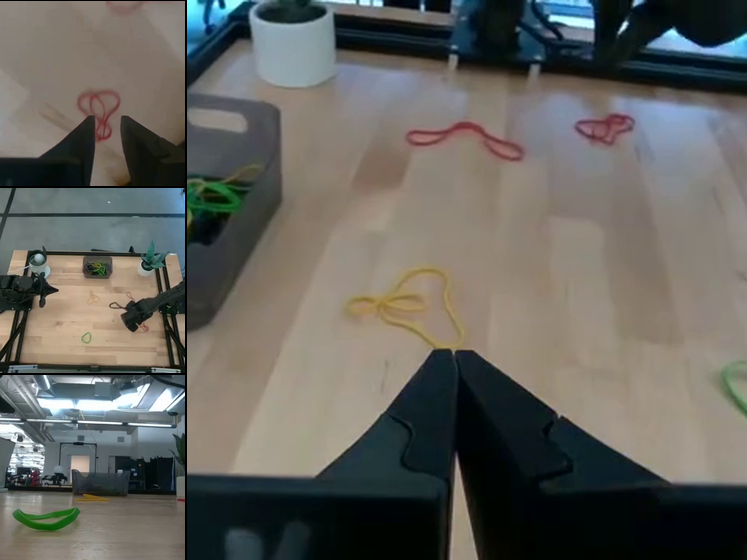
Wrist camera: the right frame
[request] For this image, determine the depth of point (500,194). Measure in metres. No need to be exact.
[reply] About 0.49 m
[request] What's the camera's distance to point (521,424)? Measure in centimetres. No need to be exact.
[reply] About 7 cm
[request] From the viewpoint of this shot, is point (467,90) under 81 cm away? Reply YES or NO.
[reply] YES
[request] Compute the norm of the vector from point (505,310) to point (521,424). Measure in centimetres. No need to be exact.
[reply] About 32 cm
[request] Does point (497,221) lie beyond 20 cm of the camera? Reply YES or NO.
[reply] YES
